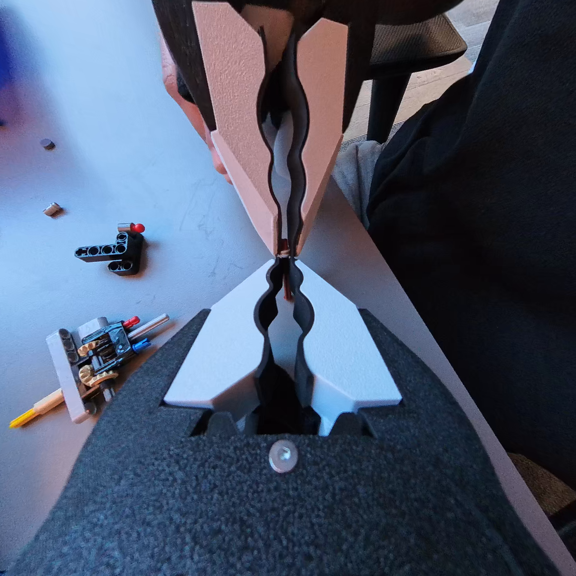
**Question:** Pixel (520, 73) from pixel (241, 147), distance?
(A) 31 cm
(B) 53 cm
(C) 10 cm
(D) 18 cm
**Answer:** D

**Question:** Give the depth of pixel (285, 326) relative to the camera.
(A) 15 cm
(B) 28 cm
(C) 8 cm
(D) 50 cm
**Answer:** A

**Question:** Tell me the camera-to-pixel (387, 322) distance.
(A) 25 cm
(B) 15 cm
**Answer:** B

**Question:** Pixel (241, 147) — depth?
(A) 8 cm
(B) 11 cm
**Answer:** B

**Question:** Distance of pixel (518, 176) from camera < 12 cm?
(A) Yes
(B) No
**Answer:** B

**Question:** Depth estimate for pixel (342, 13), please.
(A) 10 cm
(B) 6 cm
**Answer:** A

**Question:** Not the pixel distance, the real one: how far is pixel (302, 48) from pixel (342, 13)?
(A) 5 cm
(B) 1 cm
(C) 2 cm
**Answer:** C

